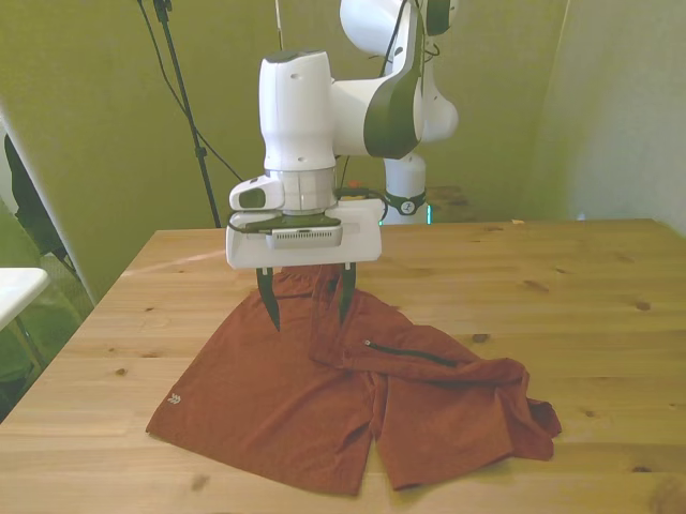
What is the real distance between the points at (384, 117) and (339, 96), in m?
0.07
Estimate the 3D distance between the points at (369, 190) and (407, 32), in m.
0.23
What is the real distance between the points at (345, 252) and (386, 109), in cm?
18.0
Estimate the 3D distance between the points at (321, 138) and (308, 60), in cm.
8.1
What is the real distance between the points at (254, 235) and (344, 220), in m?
0.11
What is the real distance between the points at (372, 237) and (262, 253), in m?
0.14
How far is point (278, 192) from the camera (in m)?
0.49
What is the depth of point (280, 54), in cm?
45.1
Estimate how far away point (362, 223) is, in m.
0.53
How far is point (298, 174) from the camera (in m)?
0.48
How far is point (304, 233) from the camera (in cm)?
52.9
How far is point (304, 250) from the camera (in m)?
0.54
